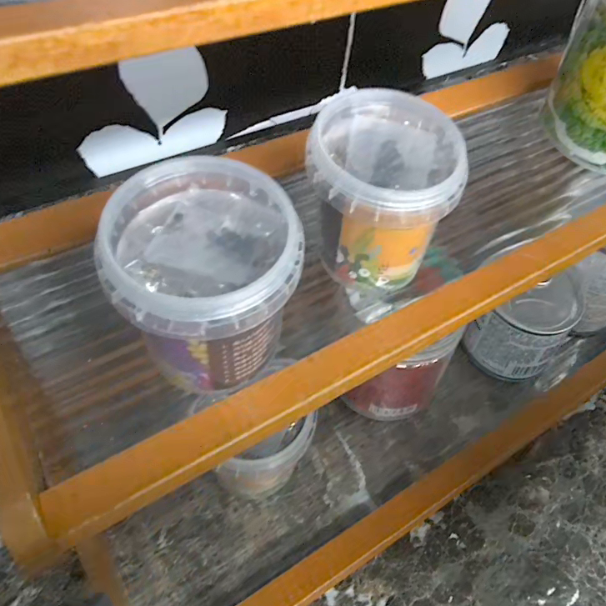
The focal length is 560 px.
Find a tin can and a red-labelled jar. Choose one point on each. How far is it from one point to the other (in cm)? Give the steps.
Tin can: pixel (515, 337), depth ≈ 38.4 cm
Red-labelled jar: pixel (393, 396), depth ≈ 36.6 cm
Gap in the image plane ≈ 9.1 cm
Depth gap = 38.4 − 36.6 = 1.8 cm
Total distance = √(gap in the image plane² + depth gap²) = √(9.1² + 1.8²) = 9.3 cm
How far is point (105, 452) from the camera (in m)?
0.209
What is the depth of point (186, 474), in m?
0.209
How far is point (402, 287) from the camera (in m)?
0.275
